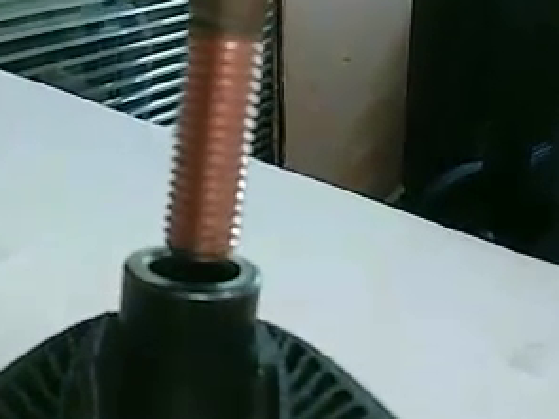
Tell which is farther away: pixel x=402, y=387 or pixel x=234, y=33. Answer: Pixel x=402, y=387
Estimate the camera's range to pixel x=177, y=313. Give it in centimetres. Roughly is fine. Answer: Roughly 12 centimeters
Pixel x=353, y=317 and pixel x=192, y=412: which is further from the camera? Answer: Pixel x=353, y=317
